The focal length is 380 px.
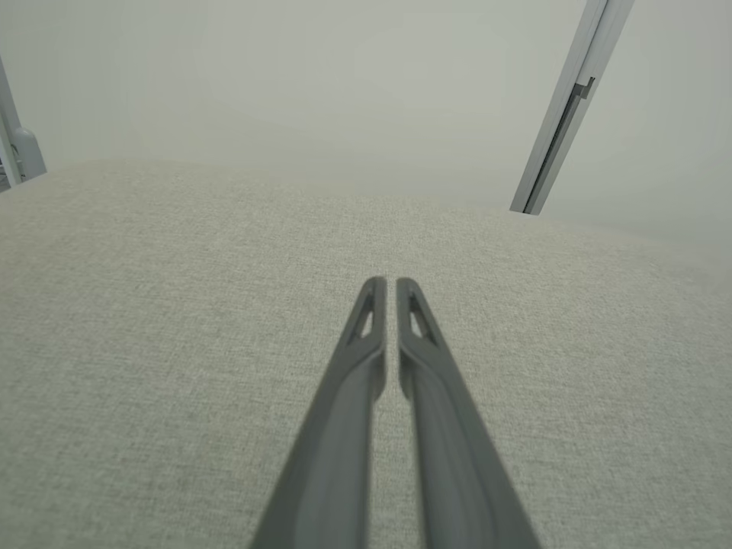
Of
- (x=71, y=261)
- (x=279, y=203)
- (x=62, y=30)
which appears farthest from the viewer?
(x=62, y=30)

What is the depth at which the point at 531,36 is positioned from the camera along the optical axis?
56.1 centimetres

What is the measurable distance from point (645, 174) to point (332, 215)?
0.660m

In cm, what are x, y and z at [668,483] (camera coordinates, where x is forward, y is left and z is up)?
(17.5, -15.5, -10.8)

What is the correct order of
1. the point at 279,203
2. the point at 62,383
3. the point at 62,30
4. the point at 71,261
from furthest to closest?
the point at 62,30, the point at 279,203, the point at 71,261, the point at 62,383

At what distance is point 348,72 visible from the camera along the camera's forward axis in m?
0.628

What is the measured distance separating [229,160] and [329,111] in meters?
0.224

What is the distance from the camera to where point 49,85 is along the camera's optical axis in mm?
712

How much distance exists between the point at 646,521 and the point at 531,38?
65.5 centimetres

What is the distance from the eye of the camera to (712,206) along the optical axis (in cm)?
67.4

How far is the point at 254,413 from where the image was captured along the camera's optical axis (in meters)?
0.188

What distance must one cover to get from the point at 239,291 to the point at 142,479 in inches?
4.76

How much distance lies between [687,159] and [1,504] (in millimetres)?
945

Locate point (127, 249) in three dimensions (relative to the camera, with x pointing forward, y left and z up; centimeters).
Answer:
(28.6, 17.3, 1.8)

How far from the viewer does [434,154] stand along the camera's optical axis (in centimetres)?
69.1

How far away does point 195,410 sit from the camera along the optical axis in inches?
7.34

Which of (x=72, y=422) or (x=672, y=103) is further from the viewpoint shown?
(x=672, y=103)

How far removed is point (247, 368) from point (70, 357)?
0.089 metres

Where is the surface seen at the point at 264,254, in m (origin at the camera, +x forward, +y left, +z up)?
(0.296, 0.077, 0.016)

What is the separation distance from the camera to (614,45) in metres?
0.550

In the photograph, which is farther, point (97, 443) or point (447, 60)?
point (447, 60)

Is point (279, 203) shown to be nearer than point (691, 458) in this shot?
No

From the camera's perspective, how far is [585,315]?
0.882 ft
